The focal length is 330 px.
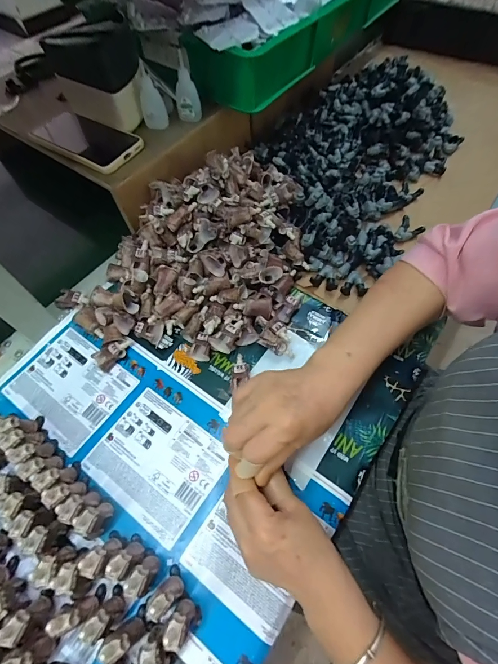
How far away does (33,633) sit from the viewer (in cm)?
28.0

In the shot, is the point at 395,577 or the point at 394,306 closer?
the point at 394,306

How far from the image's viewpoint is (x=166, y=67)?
1.741 ft

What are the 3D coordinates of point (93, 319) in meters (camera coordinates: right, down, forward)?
(-0.205, -0.017, 0.431)

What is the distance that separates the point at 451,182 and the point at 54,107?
0.696 m

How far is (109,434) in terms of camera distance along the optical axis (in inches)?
14.70

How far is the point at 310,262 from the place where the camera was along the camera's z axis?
1.537ft

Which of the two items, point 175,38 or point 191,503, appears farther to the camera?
point 175,38

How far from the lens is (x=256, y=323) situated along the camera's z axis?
423 mm

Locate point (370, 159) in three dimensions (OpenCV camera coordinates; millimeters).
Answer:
(211, -298, 567)

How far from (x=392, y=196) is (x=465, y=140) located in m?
0.217

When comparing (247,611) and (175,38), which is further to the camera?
(175,38)

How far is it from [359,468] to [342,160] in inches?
19.20

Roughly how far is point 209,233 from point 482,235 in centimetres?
29.8

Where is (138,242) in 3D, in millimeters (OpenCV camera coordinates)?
(-167, -136, 494)

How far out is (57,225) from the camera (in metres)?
0.665

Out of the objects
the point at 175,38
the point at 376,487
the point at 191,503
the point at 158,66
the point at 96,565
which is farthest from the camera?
the point at 158,66

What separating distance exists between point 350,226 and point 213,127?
0.854ft

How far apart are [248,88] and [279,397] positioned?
467 millimetres

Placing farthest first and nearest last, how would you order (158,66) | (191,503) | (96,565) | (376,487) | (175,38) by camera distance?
1. (158,66)
2. (175,38)
3. (376,487)
4. (191,503)
5. (96,565)

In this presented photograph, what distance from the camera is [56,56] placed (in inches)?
17.29

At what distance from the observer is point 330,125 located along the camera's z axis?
0.589m

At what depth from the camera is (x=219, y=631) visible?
0.289 meters
